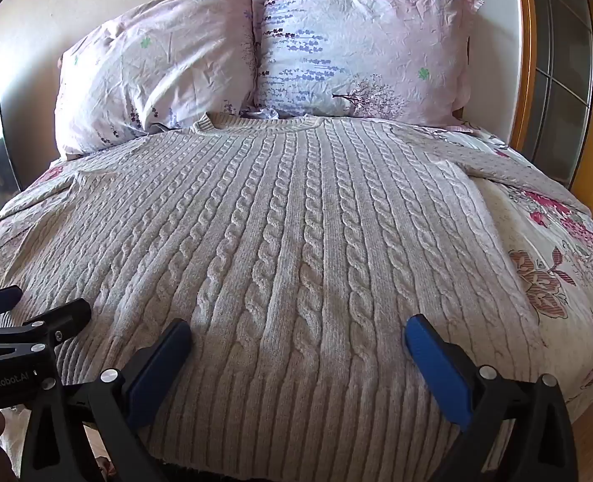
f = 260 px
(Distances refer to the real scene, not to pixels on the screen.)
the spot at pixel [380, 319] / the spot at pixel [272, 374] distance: 6 cm
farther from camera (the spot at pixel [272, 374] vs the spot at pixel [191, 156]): The spot at pixel [191, 156]
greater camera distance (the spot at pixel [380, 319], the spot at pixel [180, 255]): The spot at pixel [180, 255]
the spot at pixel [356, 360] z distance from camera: 10 cm
